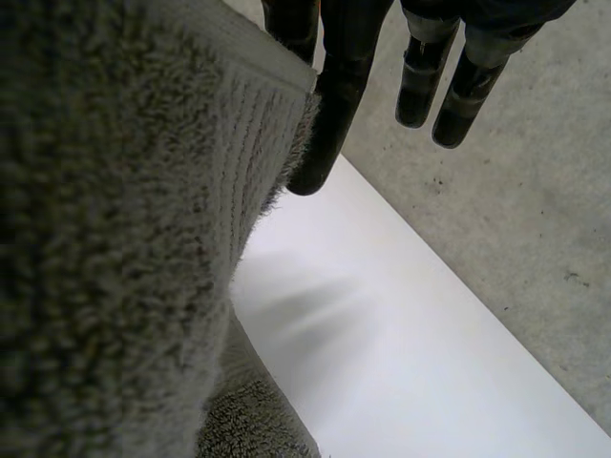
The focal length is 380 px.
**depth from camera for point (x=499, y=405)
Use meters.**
roughly 0.400 meters

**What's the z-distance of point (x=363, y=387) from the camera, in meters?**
roughly 0.332 meters

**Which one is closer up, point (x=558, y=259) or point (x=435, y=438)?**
point (x=435, y=438)

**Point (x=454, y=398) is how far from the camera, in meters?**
roughly 0.377 meters

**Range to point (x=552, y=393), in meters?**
roughly 0.460 meters

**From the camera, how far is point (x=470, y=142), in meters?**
roughly 0.525 meters

